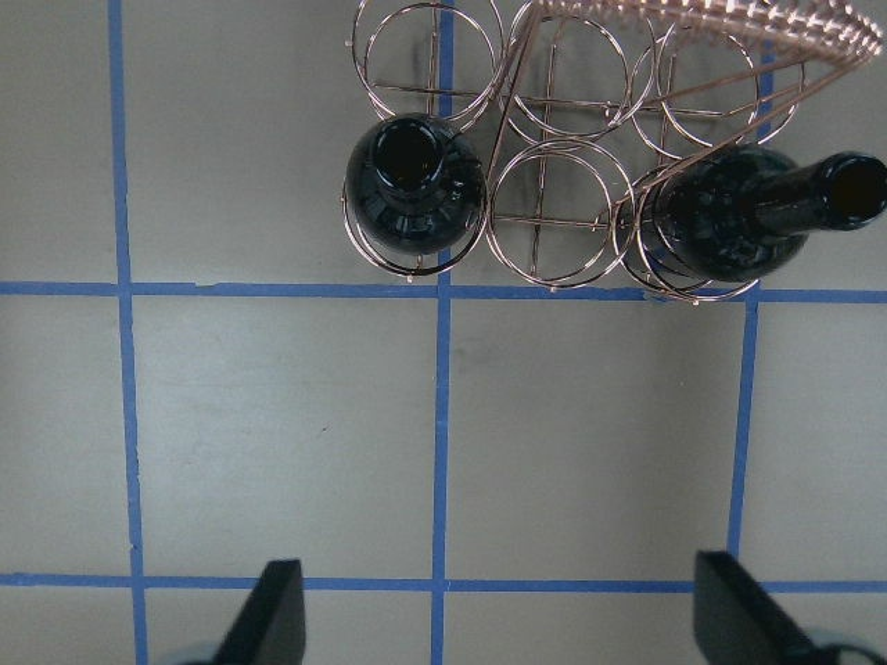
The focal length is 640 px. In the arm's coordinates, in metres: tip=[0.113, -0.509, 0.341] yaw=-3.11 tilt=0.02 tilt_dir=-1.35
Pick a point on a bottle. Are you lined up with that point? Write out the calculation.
Bottle: pixel (413, 180)
Spot straight below the gripper: (465, 376)
Error right in the picture ≈ -0.023 m
Error up in the picture ≈ 0.109 m
Picture right, in the arm's axes = (cos(yaw), sin(yaw)) = (cos(-3.11), sin(-3.11)) = (-1.000, -0.032)
Picture up, in the arm's axes = (-sin(yaw), cos(yaw)) = (0.032, -1.000)
Move = error right × picture right + error up × picture up = -0.023 × (-1.000, -0.032) + 0.109 × (0.032, -1.000) = (0.026, -0.108) m
Goal = tip + move = (0.113, -0.509) + (0.026, -0.108) = (0.139, -0.617) m
Distance to move = √(0.026² + (-0.108)²) = 0.111 m
Lined up (within 0.02 m)? 0.111 ≥ 0.02, so no
